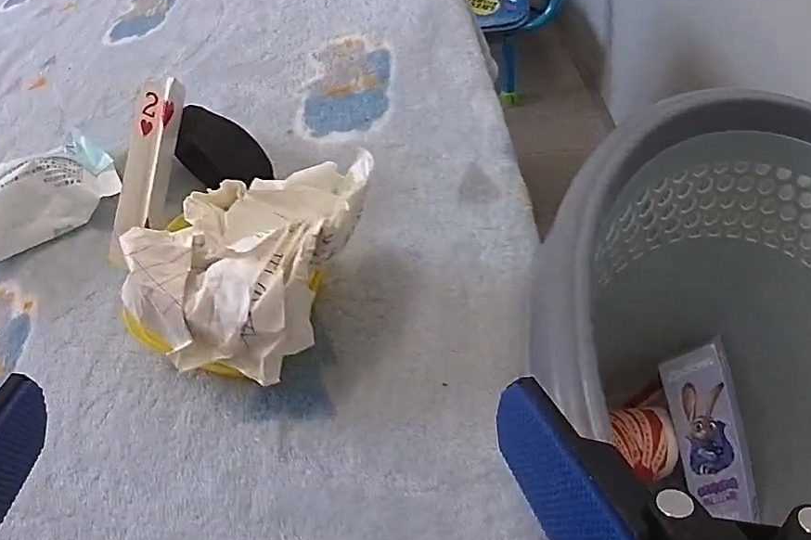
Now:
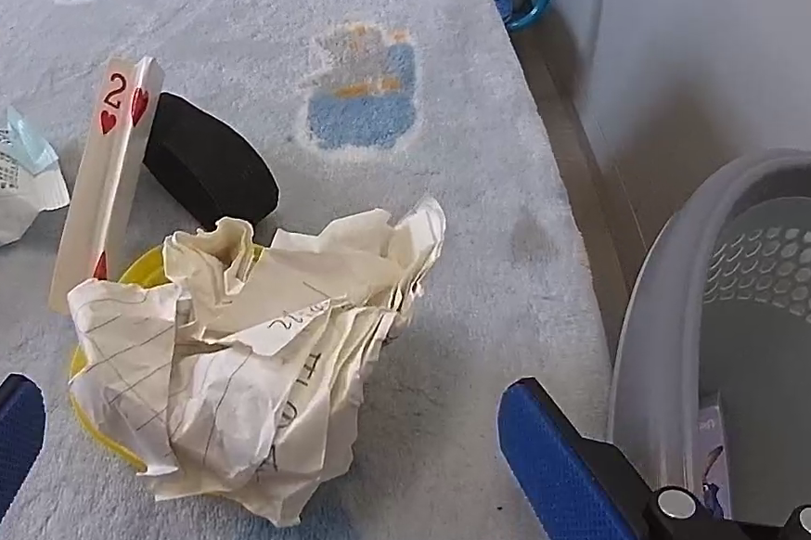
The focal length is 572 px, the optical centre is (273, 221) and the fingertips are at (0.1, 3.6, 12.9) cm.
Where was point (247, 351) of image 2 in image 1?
[233, 254]
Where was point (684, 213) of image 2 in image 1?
[595, 152]
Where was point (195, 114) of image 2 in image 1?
[212, 117]
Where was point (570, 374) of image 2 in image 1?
[505, 285]
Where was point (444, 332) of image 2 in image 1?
[403, 258]
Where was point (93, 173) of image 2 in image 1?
[137, 165]
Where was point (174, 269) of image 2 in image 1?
[191, 215]
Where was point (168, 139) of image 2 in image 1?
[192, 137]
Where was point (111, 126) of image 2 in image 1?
[149, 130]
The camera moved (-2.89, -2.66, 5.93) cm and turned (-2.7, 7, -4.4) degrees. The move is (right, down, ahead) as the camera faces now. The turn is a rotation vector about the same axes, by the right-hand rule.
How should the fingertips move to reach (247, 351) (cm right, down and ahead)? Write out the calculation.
Match in image 1: (233, 254)
Lens distortion: small
Corrected for the turn = (233, 254) rotated by (2.7, -7, 4.4) degrees = (161, 221)
Parallax in y = 221 − 351 = -130 px
Pixels from centre = 221 − 221 = 0 px
Depth = (focal length × move down − pixels from centre × move ahead) ÷ parallax = (572 × (-2.66) − 0 × 5.93) ÷ (-130) = (-1521.52 − 0) ÷ (-130) = -1521.52 ÷ (-130) = 11.7 cm
Right of the camera = (x − centre x) × depth ÷ focal length = (247 − 273) × 11.7 ÷ 572 = -0.5 cm
Down from the camera = (y − centre y) × depth ÷ focal length = (351 − 221) × 11.7 ÷ 572 = 2.7 cm
Offset = (right, down, depth) − fingertips = (-0.5, 2.7, 11.7) − (0.1, 3.6, 12.9) = (-0.6, -0.9, -1.2) cm
Would closing now pinch that exact spot? maybe
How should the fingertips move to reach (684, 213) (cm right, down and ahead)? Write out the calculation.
Match in image 1: (595, 152)
Lens distortion: too large to triangulate
Estimated depth ≈ 14.9 cm
Right of the camera ≈ 13.2 cm
Down from the camera ≈ -0.3 cm
Offset = (right, down, depth) − fingertips = (13.2, -0.3, 14.9) − (0.1, 3.6, 12.9) = (13.1, -3.9, 2.0) cm
Would closing now pinch that exact spot? no
